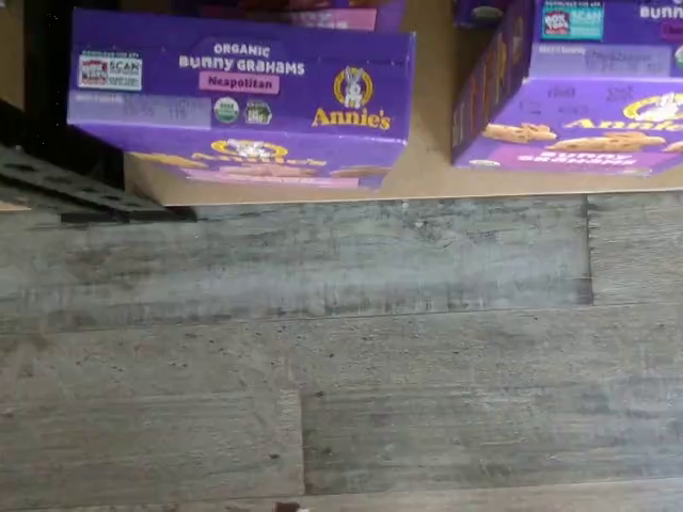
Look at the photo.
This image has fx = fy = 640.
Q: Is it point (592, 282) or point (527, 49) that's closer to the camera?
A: Point (527, 49)
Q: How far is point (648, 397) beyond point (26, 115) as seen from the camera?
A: 18.9 centimeters
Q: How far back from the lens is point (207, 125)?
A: 25.7 centimeters
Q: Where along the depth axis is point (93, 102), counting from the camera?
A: 25.6 centimeters
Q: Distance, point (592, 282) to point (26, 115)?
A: 42.1 centimeters
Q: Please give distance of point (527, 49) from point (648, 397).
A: 36.4 centimeters
